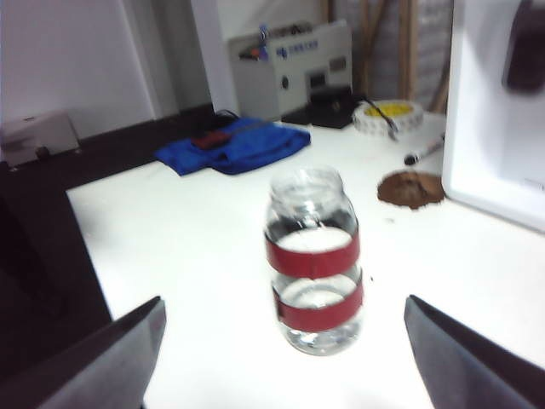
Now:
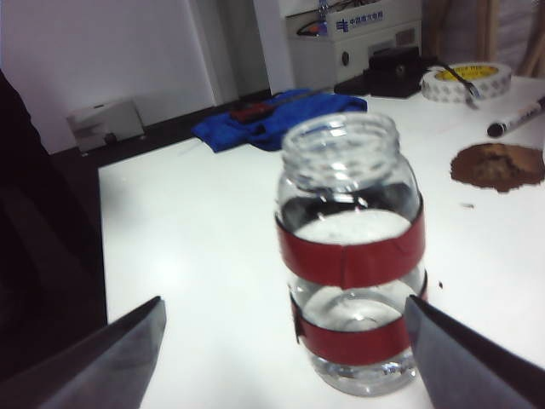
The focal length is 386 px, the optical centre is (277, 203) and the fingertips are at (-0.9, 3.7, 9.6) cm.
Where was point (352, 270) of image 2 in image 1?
[317, 269]
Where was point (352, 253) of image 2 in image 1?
[317, 257]
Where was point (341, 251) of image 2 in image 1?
[310, 256]
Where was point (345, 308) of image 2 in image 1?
[310, 295]
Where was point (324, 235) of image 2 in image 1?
[298, 245]
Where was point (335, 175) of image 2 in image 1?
[303, 206]
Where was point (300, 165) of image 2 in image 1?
[280, 198]
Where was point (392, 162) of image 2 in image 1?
[339, 197]
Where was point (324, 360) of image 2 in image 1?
[296, 330]
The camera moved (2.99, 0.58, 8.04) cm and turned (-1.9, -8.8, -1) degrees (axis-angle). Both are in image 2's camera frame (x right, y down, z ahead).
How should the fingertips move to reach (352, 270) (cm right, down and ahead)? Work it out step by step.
Same point in image 1: (317, 269)
Lens distortion: small
Corrected for the turn = (317, 269) rotated by (1.9, 8.8, 1) degrees = (377, 259)
Parallax in x = 377 - 352 = 25 px
Pixels from centre = 377 - 277 = 100 px
Depth = (focal length × move right - pixels from centre × move ahead) / parallax = (386 × 2.99 - 100 × 8.04) / 25 = (1154.14 - 804) / 25 = 350.14 / 25 = 14.0 cm
Right of the camera = (x - centre x) × depth / focal length = (352 - 277) × 14.0 / 386 = 2.7 cm
Down from the camera = (y - centre y) × depth / focal length = (270 - 203) × 14.0 / 386 = 2.4 cm
From the fingertips = (right, down, depth) - fingertips = (2.7, 2.4, 14.0) - (-0.9, 3.7, 9.6) = (3.6, -1.3, 4.4) cm
Is that point where the fingertips would close? no
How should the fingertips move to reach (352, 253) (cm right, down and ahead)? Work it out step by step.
Same point in image 1: (317, 257)
Lens distortion: small
Corrected for the turn = (317, 257) rotated by (1.9, 8.8, 1) degrees = (377, 247)
Parallax in x = 377 - 352 = 25 px
Pixels from centre = 377 - 277 = 100 px
Depth = (focal length × move right - pixels from centre × move ahead) / parallax = (386 × 2.99 - 100 × 8.04) / 25 = (1154.14 - 804) / 25 = 350.14 / 25 = 14.0 cm
Right of the camera = (x - centre x) × depth / focal length = (352 - 277) × 14.0 / 386 = 2.7 cm
Down from the camera = (y - centre y) × depth / focal length = (253 - 203) × 14.0 / 386 = 1.8 cm
From the fingertips = (right, down, depth) - fingertips = (2.7, 1.8, 14.0) - (-0.9, 3.7, 9.6) = (3.6, -1.9, 4.4) cm
Is that point where the fingertips would close? no
